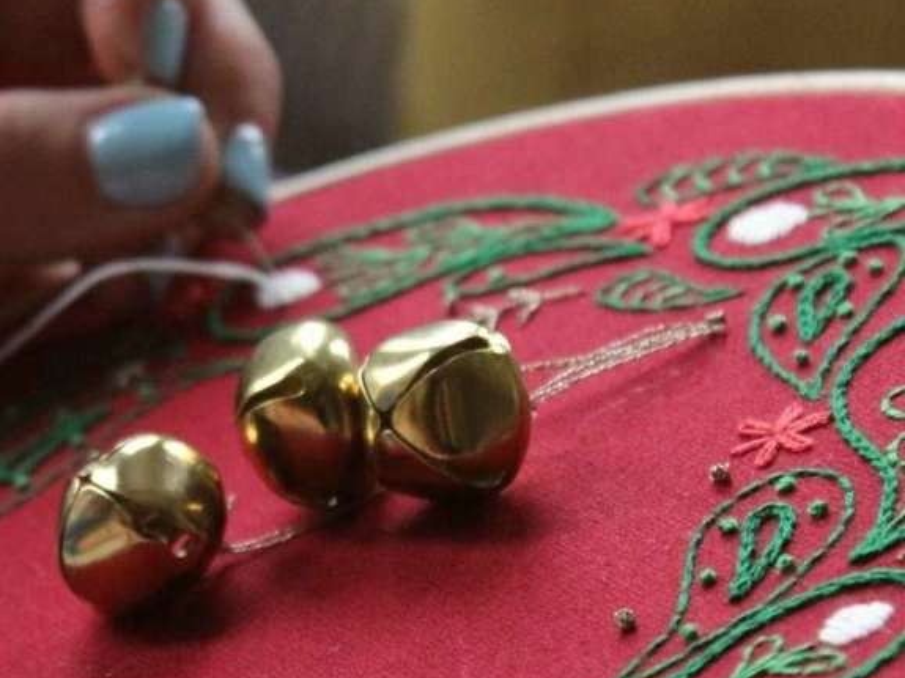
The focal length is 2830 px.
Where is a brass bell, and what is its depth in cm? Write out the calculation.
Location: (306, 416)
Edge pixels: (290, 324), (323, 507)
Span in pixels = √((323 - 290)² + (507 - 324)²) = 186 px
Real span ≈ 2.0 cm
Distance from the camera = focal length × real span / span in pixels = 2830 × 2.0 / 186 = 30.4 cm
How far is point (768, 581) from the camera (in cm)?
27.8
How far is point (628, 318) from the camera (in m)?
0.33
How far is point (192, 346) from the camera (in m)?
0.36
